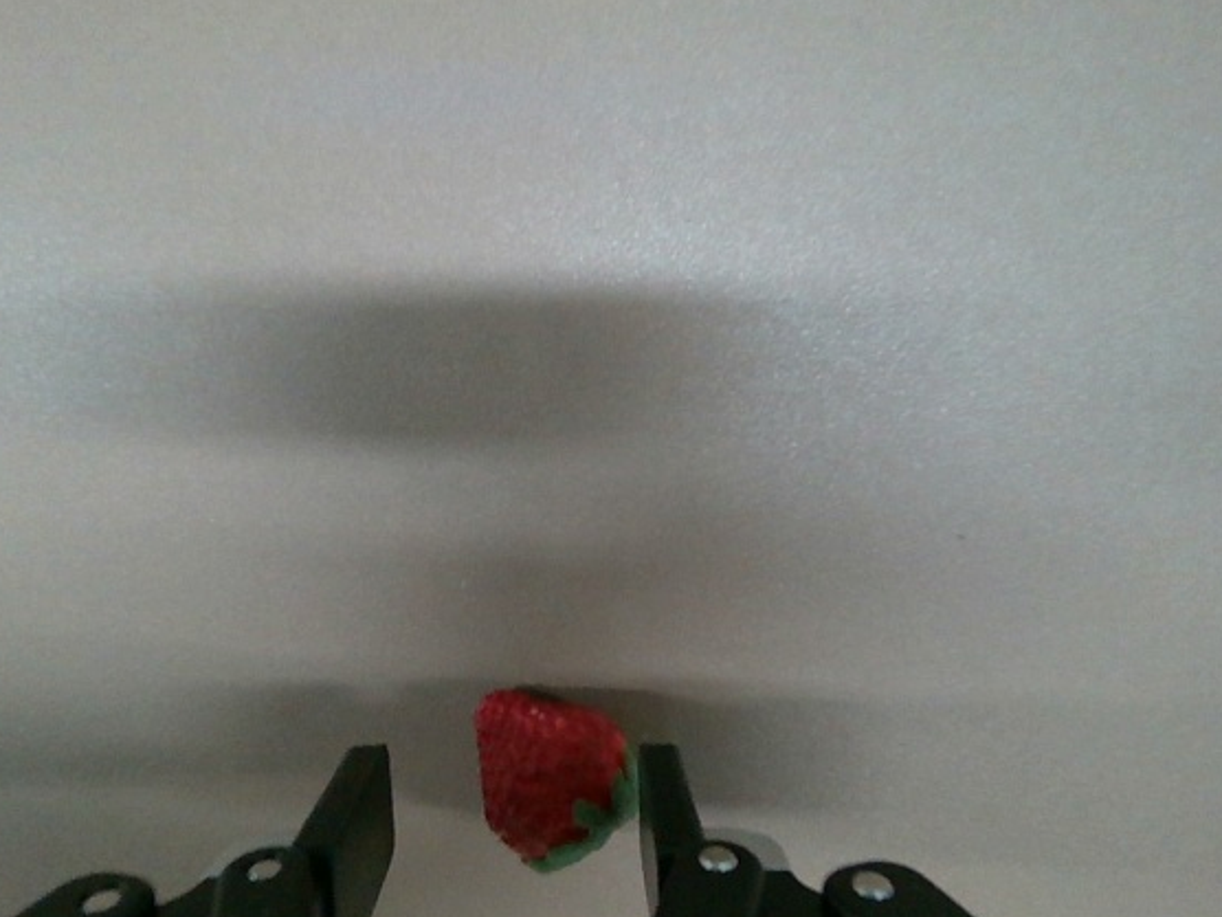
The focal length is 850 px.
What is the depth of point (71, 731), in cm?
19.1
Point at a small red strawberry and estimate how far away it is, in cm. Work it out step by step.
Pixel: (557, 764)
Opposite edges: (549, 696), (566, 862)
Apparent size = √((566 - 549)² + (862 - 696)²) = 167 px
Real size ≈ 3.1 cm
Depth = focal length × real size / apparent size = 850 × 3.1 / 167 = 15.8 cm
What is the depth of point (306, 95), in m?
0.163
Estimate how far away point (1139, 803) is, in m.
0.173
